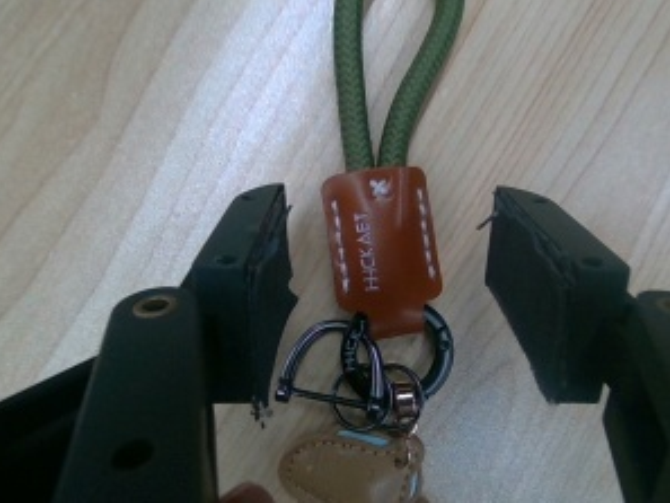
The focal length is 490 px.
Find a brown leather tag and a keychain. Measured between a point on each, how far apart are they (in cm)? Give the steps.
Brown leather tag: at (384, 251), depth ~ 11.4 cm
Keychain: at (353, 463), depth ~ 11.9 cm
Difference across the image ~ 5.3 cm
Depth difference = 11.9 - 11.4 = 0.5 cm
Straight-line distance = sqrt(difference across the image**2 + depth difference**2) = sqrt(5.3**2 + 0.5**2) = 5.3 cm
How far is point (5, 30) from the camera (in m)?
0.121
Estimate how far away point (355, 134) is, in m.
0.121
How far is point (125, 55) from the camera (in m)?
0.123
